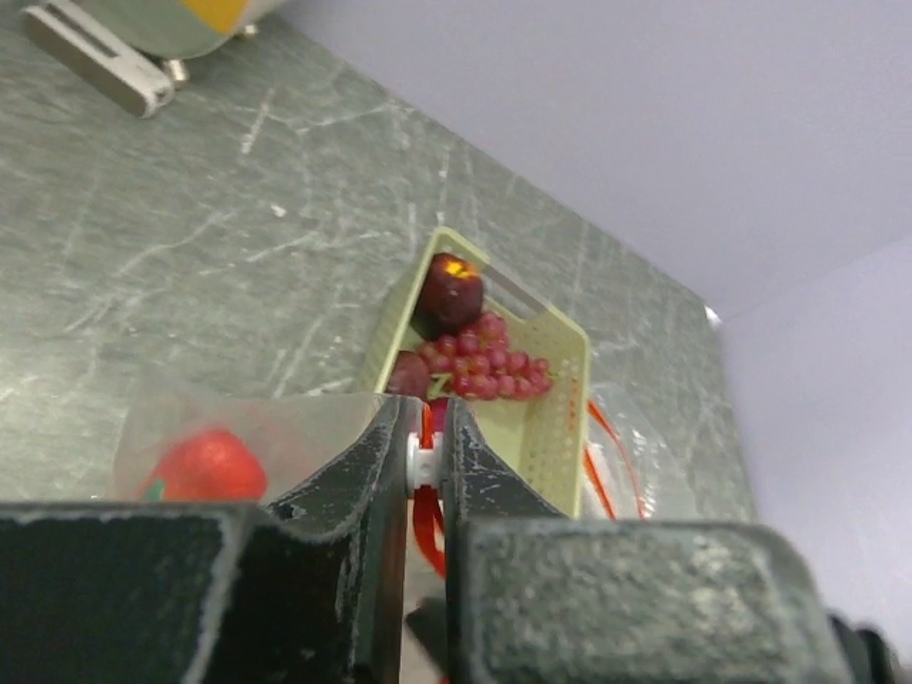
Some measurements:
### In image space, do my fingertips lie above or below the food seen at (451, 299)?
Below.

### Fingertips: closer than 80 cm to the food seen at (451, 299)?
Yes.

